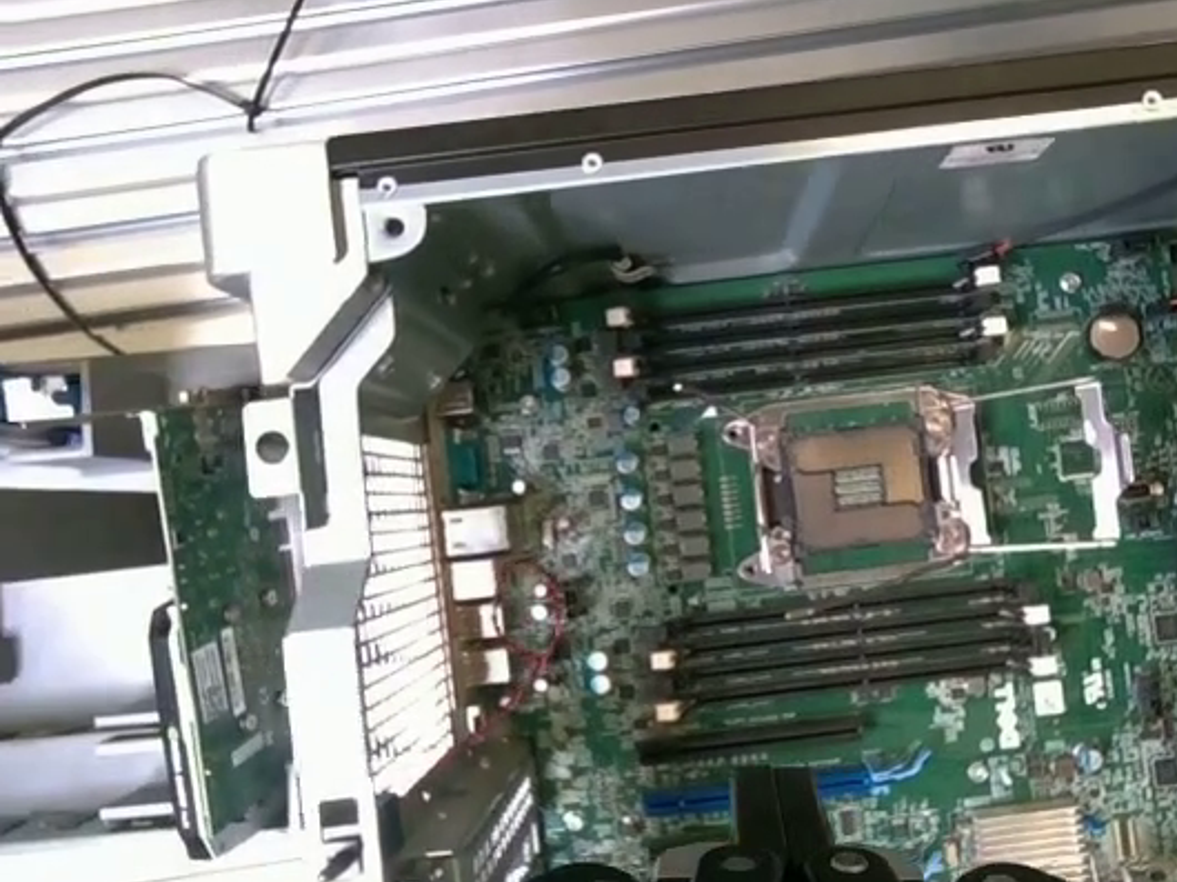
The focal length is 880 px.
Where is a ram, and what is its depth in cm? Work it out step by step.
Position in the image: (218, 589)
Endpoints: (218, 854), (223, 403)
Apparent size = √((223 − 218)² + (854 − 403)²) = 451 px
Actual size ≈ 15.9 cm
Distance = focal length × actual size / apparent size = 880 × 15.9 / 451 = 31.0 cm
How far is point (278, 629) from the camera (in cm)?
34.2
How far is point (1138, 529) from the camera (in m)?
0.357
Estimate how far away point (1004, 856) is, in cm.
34.8
